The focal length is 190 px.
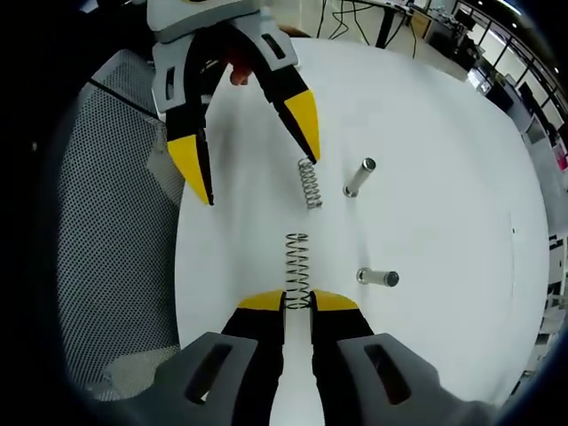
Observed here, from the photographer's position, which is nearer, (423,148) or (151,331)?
(151,331)

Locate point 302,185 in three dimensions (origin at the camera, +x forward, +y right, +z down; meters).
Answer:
(0.197, 0.012, -0.028)

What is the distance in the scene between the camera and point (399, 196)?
7.57 inches

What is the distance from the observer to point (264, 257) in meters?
0.175

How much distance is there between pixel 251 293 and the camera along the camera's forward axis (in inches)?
6.50

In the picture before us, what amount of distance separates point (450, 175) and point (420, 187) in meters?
0.080

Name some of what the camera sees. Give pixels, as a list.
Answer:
- mesh chair [116,249]

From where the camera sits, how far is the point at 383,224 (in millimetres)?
183

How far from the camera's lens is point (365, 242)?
6.99 inches

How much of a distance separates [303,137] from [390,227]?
13.6cm

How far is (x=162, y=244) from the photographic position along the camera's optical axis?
0.193 metres

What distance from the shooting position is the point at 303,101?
10.5 centimetres

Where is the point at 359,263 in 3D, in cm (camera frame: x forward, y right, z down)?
(17.2, 6.8, 5.1)

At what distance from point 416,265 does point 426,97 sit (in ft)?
1.108

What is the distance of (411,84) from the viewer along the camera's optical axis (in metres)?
0.266

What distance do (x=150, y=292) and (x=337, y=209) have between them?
0.239 m

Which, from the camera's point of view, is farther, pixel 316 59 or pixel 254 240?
pixel 316 59

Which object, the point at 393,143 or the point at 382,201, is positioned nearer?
the point at 382,201
